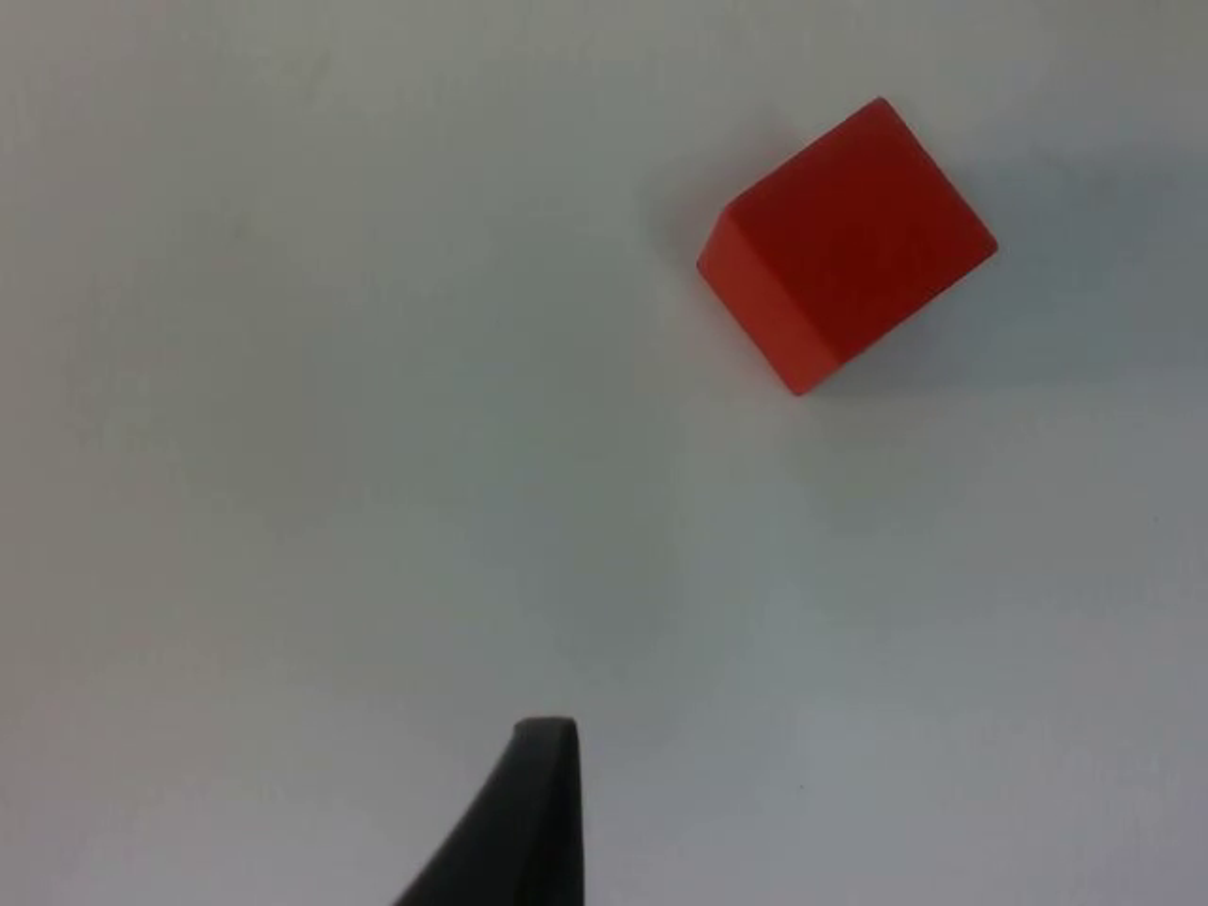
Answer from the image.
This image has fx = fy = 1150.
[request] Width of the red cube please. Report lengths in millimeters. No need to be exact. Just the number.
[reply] 64
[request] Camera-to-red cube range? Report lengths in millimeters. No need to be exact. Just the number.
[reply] 283
